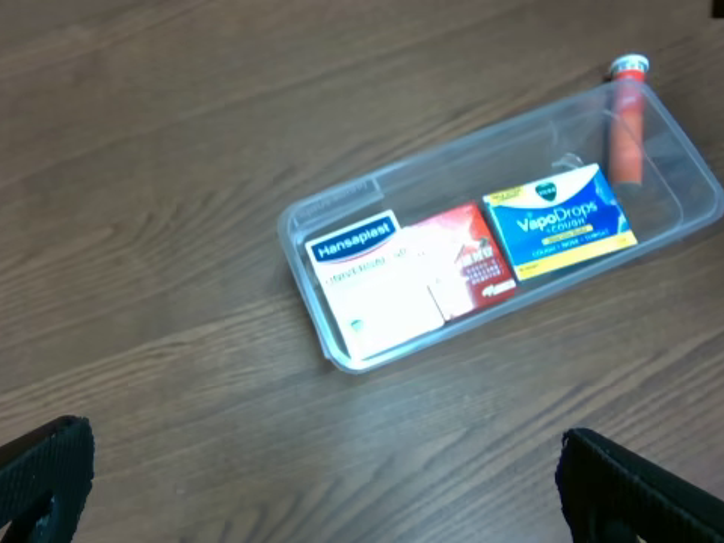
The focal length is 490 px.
Query: Could you tell me how far to the left or right the container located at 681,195 is from the fingers (millimetres)?
Result: The off-center distance of the container from the gripper centerline is 286 mm to the right.
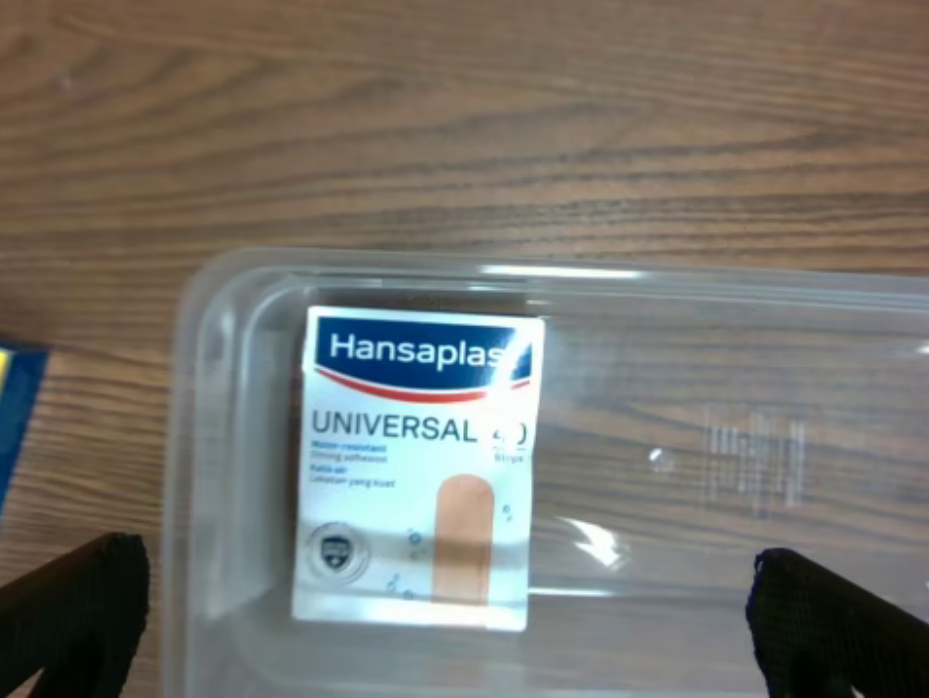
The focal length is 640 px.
Query: Could you tell me how far to the left or right the container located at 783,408 is from the fingers (millimetres)?
Result: The off-center distance of the container from the gripper centerline is 140 mm to the right.
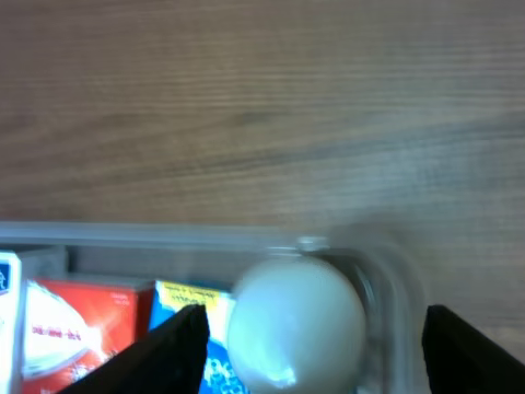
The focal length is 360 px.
Query: Could you tell me how far to the left or right the container located at 185,253 is from the fingers (millimetres)?
Result: The off-center distance of the container located at 185,253 from the gripper centerline is 80 mm to the left.
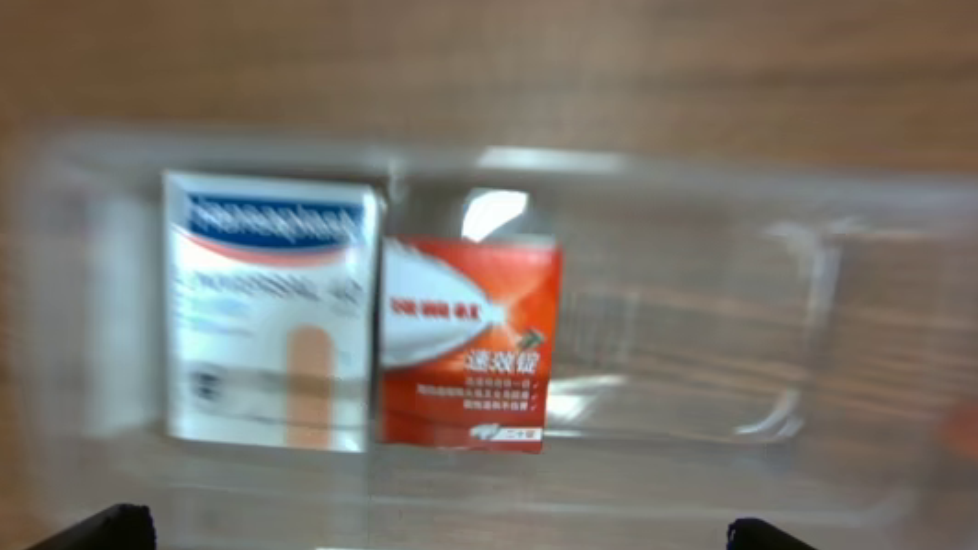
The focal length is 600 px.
Query: Could you tell me how far to the left or right the container located at 784,385 is from the fingers (millimetres)?
Result: The off-center distance of the container located at 784,385 from the gripper centerline is 146 mm to the right.
